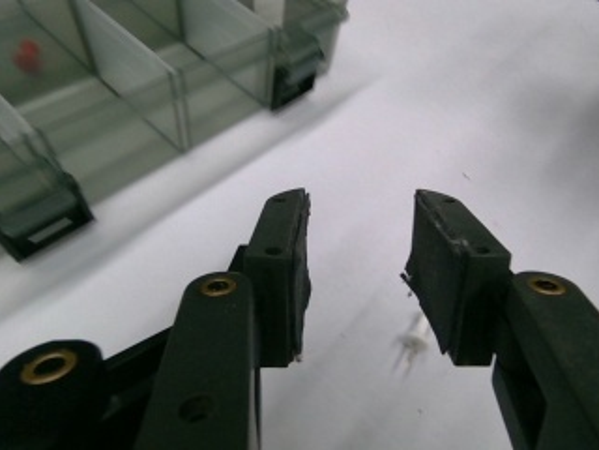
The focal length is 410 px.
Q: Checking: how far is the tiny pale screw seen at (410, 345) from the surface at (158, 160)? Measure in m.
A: 0.122
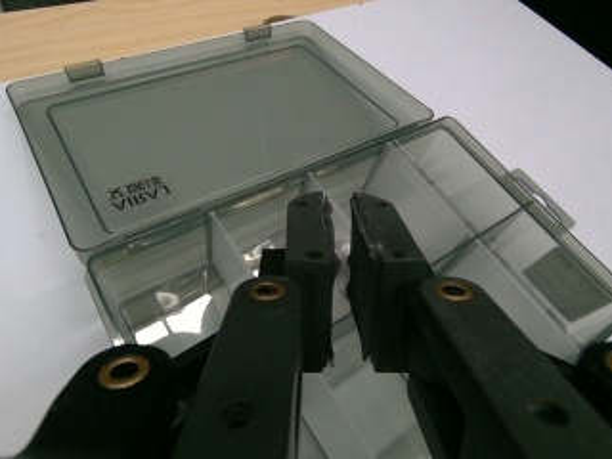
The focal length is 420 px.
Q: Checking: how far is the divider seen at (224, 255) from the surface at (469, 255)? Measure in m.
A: 0.110
